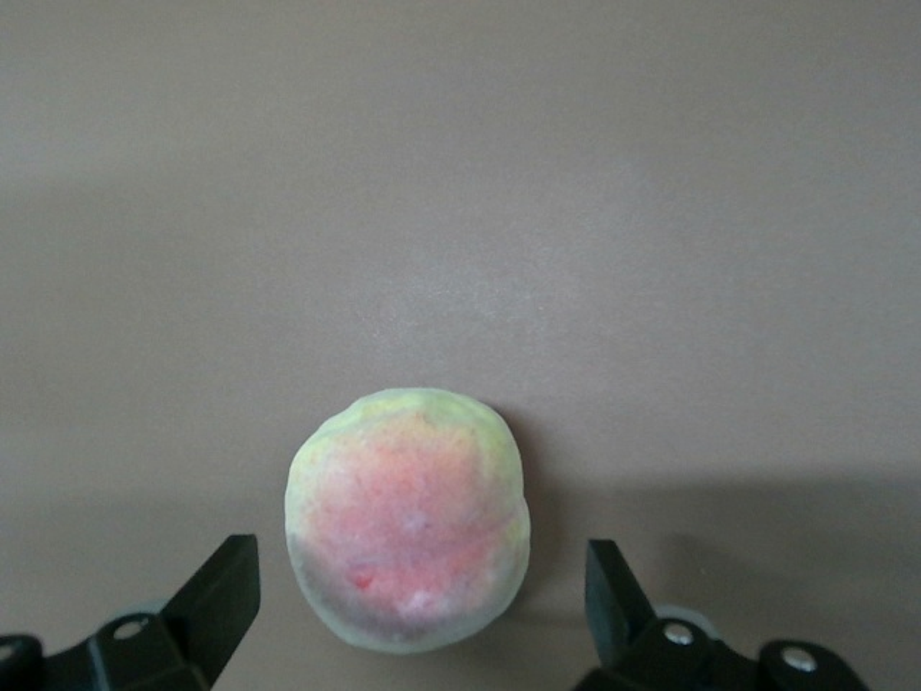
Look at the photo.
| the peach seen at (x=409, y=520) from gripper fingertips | 1.2 in |
